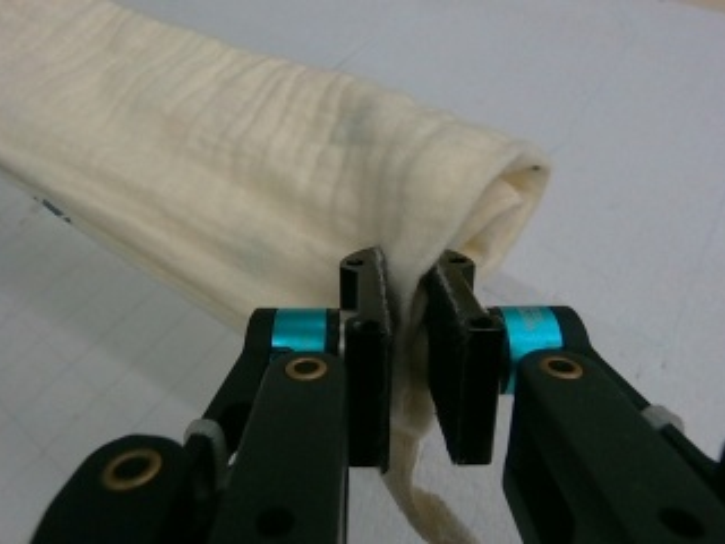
**Along the viewing direction, how far away is the spot at pixel (336, 323)? Tell me briefly.**
Looks like 0.084 m.

**Along the viewing direction, how far away is the spot at pixel (581, 334)? Tell me briefly.**
Looks like 0.079 m.

**Along the viewing direction, how far away is the cloth at (211, 159)? Tell me briefly.**
Looks like 0.140 m.

**Along the viewing direction, how far away is the spot at pixel (94, 400)? Tell me briefly.**
Looks like 0.171 m.

**Along the viewing direction, how far away is the spot at pixel (5, 259)? Tell me briefly.**
Looks like 0.211 m.

**Along the viewing direction, how far away is the spot at pixel (21, 474)? Tell me briefly.**
Looks like 0.157 m.

